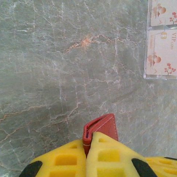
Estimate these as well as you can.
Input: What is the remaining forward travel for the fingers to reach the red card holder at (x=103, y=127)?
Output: 2.1 cm
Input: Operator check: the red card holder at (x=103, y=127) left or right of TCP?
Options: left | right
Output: right
